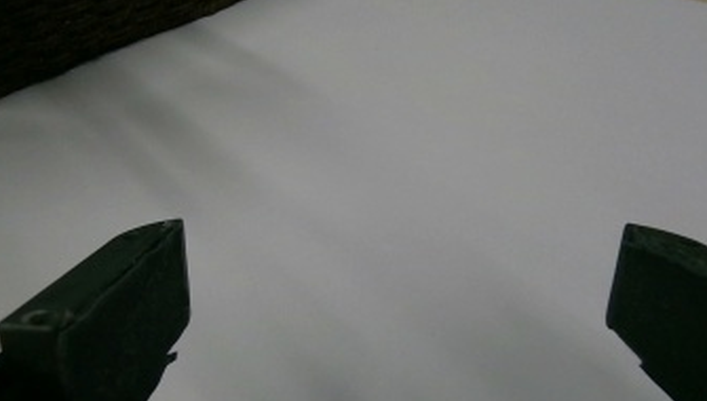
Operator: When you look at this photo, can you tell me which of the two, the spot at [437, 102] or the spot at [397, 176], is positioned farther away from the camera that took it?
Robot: the spot at [437, 102]
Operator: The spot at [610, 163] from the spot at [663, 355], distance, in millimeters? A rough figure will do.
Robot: approximately 185 millimetres
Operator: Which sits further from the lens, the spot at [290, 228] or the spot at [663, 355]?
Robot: the spot at [290, 228]
